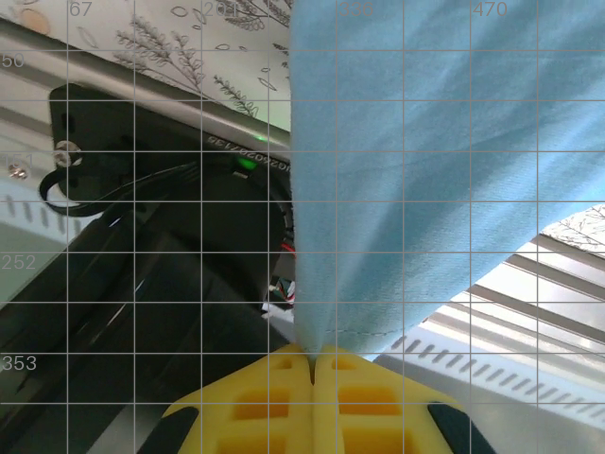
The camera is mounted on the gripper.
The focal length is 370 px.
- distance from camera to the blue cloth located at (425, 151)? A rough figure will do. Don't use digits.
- sixteen centimetres
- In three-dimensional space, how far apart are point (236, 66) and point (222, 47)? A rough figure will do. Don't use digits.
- one centimetre
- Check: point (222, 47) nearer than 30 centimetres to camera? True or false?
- true
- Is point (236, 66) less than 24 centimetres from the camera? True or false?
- true
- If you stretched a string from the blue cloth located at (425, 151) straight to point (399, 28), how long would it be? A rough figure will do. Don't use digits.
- five centimetres
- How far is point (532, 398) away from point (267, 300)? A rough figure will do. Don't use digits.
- twenty-two centimetres
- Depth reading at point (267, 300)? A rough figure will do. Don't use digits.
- twenty-four centimetres
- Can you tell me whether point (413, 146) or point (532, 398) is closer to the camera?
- point (413, 146)
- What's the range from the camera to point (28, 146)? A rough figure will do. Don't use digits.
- twenty-one centimetres
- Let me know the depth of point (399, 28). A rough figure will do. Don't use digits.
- fourteen centimetres
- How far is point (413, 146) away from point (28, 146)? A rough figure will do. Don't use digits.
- twenty-one centimetres
